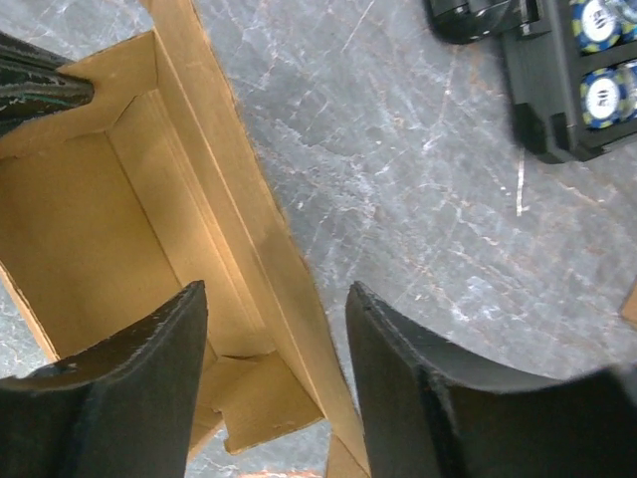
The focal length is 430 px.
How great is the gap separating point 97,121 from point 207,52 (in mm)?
125

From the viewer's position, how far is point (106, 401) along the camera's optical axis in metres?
0.066

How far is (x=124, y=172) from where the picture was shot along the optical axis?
0.842ft

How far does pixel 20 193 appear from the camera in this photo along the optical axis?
206 mm

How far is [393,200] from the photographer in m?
0.324

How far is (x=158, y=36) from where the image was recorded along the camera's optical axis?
15.0 centimetres

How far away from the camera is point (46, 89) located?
0.146m

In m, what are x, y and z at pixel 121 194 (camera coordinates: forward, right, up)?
(0.253, -0.120, 0.027)

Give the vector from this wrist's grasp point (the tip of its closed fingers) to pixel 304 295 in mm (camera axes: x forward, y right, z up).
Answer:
(9, 9, -3)

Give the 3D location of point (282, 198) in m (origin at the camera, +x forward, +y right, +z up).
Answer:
(0.295, -0.026, 0.028)

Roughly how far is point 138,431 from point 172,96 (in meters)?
0.143

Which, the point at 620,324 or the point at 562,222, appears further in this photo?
the point at 620,324

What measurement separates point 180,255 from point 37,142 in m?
0.101

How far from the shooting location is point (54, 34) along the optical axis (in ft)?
0.782

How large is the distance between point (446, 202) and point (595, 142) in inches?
4.09

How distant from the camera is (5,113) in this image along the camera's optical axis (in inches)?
5.74

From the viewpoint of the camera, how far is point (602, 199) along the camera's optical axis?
0.394 m

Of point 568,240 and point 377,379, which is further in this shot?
point 568,240

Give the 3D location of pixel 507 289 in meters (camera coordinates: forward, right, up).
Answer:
(0.368, 0.154, -0.041)

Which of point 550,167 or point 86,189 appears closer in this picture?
point 86,189

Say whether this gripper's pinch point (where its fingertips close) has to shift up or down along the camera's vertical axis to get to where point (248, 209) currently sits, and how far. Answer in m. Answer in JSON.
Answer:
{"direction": "up", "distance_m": 0.028}

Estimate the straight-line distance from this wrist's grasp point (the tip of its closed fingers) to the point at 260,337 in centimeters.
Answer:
12.2

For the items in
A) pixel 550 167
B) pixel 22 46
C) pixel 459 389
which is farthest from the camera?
pixel 550 167

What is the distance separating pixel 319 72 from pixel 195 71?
6.67 inches

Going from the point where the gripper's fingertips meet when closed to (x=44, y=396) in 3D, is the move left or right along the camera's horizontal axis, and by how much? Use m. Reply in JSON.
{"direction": "left", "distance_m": 0.018}

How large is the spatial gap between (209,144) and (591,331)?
0.394 metres

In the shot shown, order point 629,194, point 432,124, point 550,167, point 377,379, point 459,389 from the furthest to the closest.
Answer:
1. point 629,194
2. point 550,167
3. point 432,124
4. point 377,379
5. point 459,389
